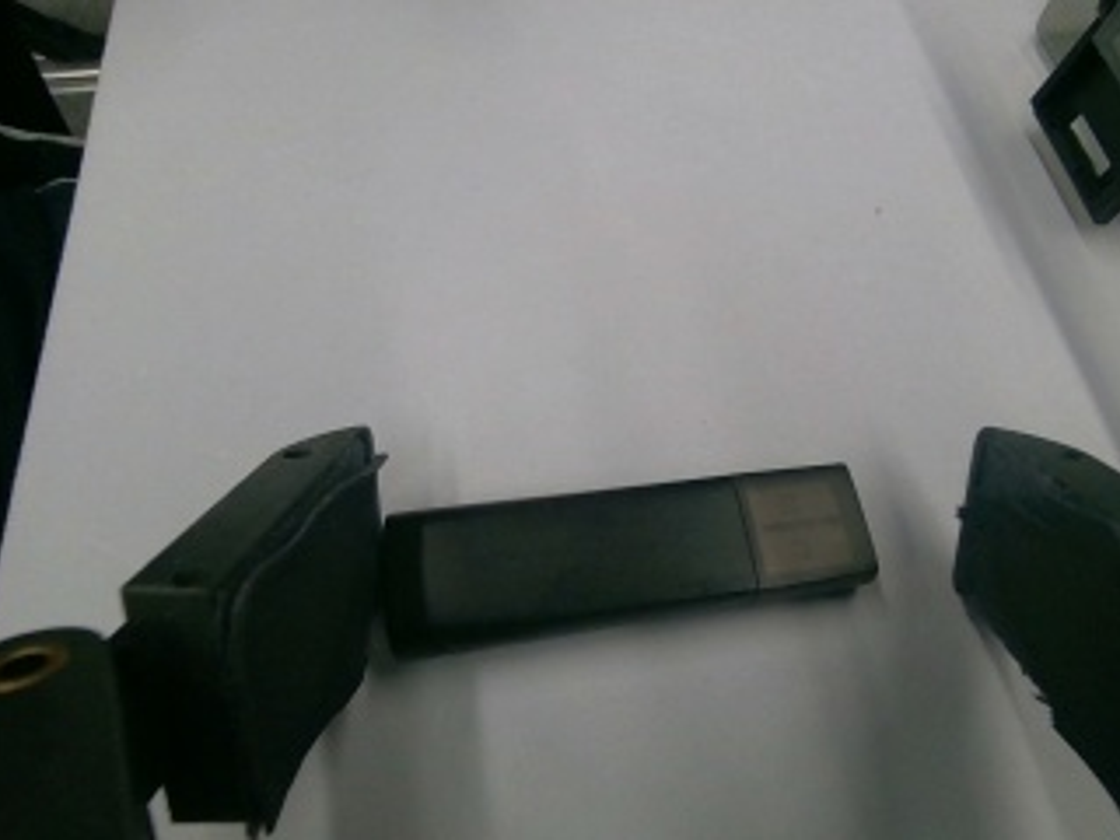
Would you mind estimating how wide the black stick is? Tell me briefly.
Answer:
roughly 0.6 in
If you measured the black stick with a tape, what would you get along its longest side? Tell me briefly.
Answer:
Estimated 2.4 in.
